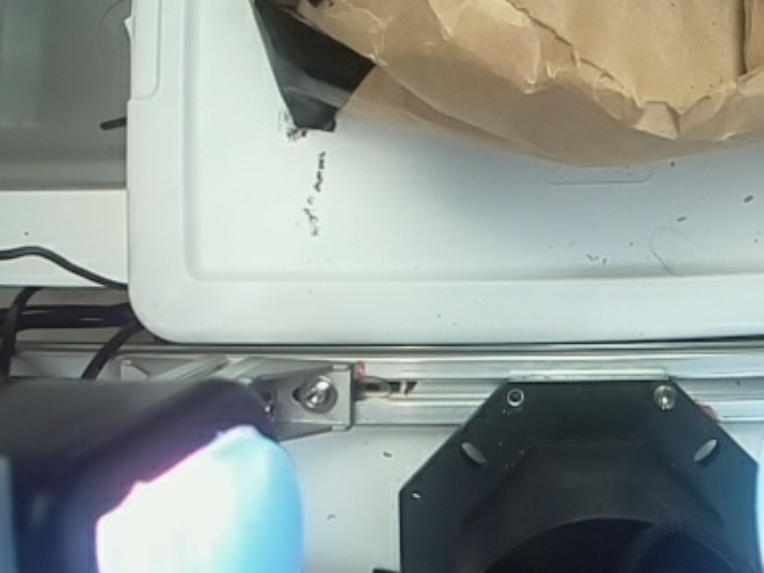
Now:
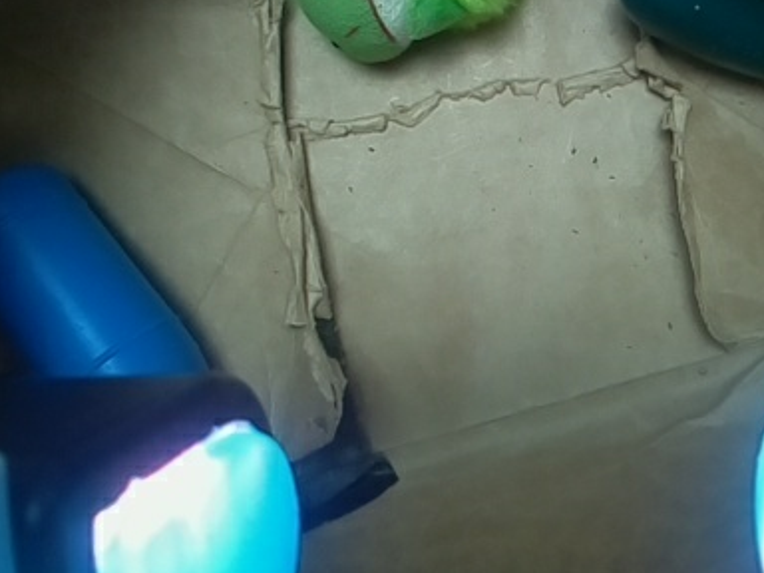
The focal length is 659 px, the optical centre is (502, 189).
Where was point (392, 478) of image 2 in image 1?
hidden
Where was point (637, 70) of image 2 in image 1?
out of view
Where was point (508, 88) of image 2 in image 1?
out of view
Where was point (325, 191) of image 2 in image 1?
out of view
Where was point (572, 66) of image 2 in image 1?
out of view
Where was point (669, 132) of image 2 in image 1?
out of view
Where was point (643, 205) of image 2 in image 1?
out of view
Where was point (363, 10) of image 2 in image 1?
out of view
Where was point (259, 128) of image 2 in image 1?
out of view
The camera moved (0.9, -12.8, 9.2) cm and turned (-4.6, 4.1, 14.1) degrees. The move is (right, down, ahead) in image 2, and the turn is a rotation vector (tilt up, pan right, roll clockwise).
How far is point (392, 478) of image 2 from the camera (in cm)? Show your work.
In image 1: hidden, so can't triangulate
Depth ~ 18.1 cm
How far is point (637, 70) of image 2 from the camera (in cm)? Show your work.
In image 1: out of view, so can't triangulate
Depth ~ 18.5 cm
